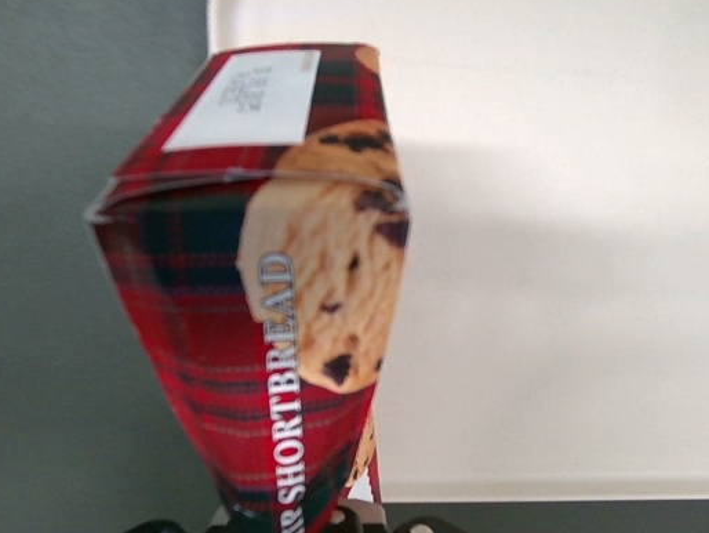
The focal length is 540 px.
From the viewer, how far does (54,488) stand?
0.281 m

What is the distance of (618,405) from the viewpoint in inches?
11.42

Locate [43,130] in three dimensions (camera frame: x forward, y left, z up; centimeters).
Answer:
(24.1, 14.0, 6.1)

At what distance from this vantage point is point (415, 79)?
0.246m

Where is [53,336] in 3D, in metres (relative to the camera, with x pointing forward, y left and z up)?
(0.262, 0.151, -0.035)

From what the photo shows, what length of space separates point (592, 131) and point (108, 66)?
0.729ft

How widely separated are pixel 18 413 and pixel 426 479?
0.726ft

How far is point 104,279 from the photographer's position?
0.846 feet

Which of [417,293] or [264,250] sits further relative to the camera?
[417,293]

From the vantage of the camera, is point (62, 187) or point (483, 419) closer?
point (62, 187)

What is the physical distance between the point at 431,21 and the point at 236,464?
21.8cm

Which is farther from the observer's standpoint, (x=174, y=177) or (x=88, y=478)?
(x=88, y=478)

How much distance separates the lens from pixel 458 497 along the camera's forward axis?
0.296 metres

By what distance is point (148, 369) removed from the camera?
27.0 centimetres

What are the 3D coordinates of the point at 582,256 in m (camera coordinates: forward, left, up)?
(0.270, -0.114, 0.005)

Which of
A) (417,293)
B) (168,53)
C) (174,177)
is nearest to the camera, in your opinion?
(174,177)

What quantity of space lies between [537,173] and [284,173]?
8.59 inches

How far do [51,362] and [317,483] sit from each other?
0.234m

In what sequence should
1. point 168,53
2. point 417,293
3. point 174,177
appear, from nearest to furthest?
1. point 174,177
2. point 168,53
3. point 417,293

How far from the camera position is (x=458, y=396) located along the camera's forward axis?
0.927ft

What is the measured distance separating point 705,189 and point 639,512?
0.188 m

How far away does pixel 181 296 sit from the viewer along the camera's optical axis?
0.225ft

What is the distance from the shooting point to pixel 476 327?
10.81 inches
